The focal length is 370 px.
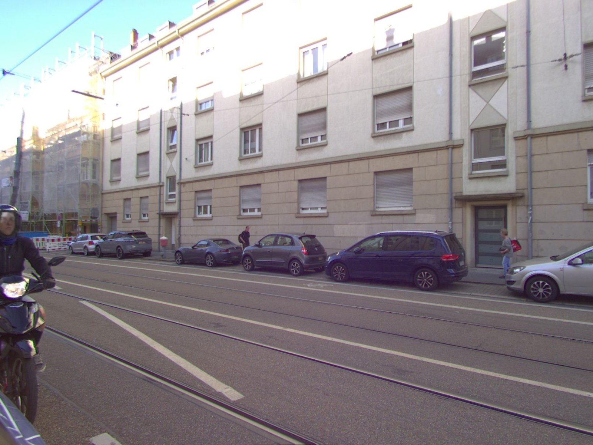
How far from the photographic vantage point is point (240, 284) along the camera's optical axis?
1079cm

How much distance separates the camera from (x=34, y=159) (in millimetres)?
39958

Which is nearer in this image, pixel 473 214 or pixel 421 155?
pixel 473 214

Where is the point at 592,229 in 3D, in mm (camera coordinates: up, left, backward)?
(-215, -8916, -11167)

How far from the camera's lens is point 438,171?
1401 centimetres

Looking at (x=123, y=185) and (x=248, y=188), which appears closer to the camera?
(x=248, y=188)

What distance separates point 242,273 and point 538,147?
11.4m

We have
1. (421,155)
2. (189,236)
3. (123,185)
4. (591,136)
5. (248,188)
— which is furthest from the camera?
(123,185)

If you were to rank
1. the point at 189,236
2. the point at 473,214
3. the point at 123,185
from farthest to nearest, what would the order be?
the point at 123,185 > the point at 189,236 > the point at 473,214

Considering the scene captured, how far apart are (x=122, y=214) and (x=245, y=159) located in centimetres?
1404

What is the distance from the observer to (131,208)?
1108 inches

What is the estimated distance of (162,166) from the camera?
25650 mm

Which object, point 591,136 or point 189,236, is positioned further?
point 189,236

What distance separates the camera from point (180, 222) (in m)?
24.1

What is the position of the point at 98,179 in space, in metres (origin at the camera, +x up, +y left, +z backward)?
(3.59, 16.93, -31.54)

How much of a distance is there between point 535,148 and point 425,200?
153 inches

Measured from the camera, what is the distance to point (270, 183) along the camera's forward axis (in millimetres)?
19351

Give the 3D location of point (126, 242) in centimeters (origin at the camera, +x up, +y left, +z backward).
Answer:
(-109, 967, -2099)

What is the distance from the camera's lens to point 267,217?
19399mm

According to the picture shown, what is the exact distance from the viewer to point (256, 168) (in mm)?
20030

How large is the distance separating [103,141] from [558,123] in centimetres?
3169

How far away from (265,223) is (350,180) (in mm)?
5398

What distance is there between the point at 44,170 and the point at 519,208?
3830cm
